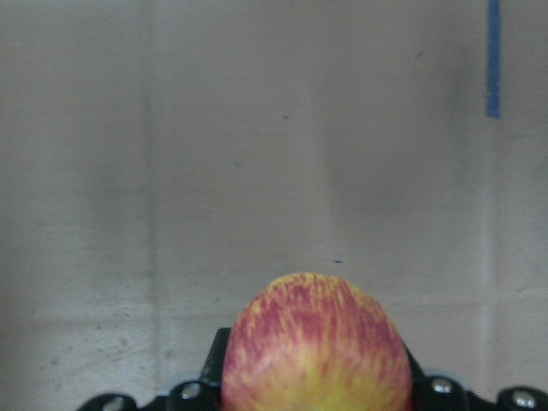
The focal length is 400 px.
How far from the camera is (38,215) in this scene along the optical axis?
0.281 m

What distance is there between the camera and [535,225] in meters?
0.295

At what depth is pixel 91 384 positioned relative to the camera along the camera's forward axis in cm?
29.0

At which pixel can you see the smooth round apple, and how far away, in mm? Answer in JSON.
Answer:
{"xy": [317, 343], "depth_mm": 114}

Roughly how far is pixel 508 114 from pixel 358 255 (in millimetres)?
150

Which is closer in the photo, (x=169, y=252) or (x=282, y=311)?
(x=282, y=311)

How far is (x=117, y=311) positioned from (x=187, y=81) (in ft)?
0.563

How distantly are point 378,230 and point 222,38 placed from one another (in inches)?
6.92

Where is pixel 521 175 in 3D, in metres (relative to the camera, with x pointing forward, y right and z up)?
(0.292, 0.181, 0.023)

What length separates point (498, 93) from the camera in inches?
11.29

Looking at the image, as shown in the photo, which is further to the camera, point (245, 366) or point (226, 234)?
point (226, 234)

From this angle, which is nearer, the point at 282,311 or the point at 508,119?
the point at 282,311

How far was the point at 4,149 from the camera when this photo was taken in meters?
0.277

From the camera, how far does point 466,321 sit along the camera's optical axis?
11.74 inches

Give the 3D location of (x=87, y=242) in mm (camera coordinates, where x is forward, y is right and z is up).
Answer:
(283, -134, -26)

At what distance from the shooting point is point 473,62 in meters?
0.285

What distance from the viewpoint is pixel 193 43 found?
10.88 inches

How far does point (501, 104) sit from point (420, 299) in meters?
0.154
